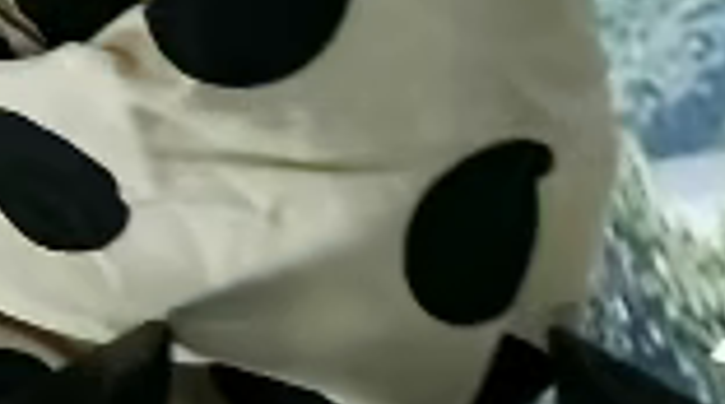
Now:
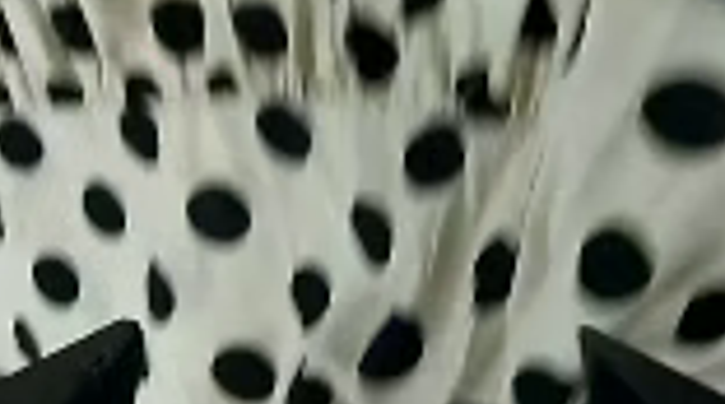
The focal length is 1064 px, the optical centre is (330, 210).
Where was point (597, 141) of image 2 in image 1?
out of view
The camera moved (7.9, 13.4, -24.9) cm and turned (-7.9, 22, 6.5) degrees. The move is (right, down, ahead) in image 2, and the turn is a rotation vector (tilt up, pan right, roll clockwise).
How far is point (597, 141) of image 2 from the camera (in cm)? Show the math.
Same point in image 1: out of view, so can't triangulate
Estimated depth ≈ 35.1 cm
